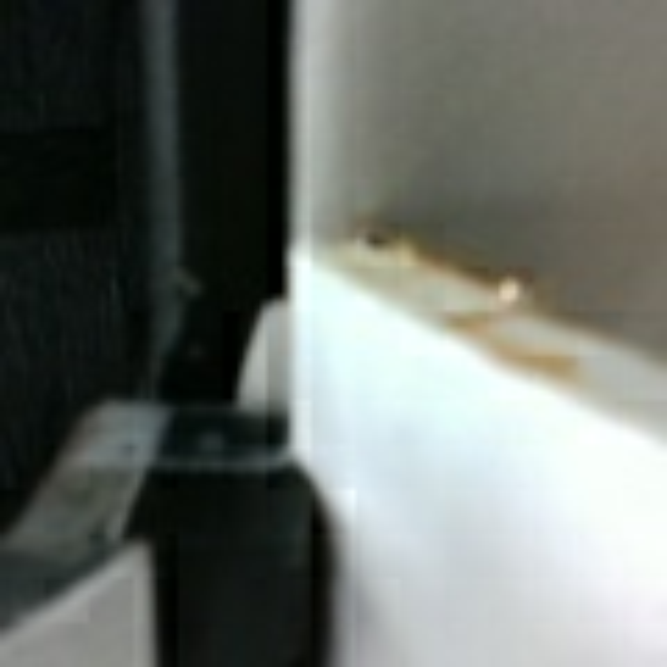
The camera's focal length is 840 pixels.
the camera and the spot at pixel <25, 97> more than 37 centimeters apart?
No
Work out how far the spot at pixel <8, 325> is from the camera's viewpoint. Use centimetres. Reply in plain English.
Its depth is about 24.8 centimeters.
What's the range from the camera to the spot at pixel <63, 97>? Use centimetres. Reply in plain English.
21.3 centimeters or so.
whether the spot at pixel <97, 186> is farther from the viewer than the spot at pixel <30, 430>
No
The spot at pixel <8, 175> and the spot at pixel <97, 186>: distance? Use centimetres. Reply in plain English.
I get 2.2 centimeters.
